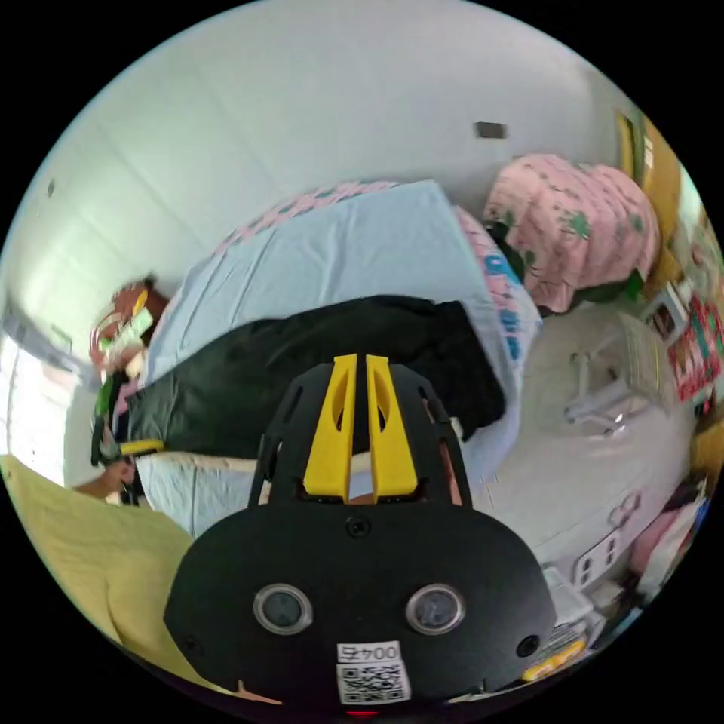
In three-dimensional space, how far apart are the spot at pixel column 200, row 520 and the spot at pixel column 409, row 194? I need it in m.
0.891
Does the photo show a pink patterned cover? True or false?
true
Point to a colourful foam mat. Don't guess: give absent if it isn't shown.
absent
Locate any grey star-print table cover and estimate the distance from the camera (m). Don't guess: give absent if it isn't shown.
absent
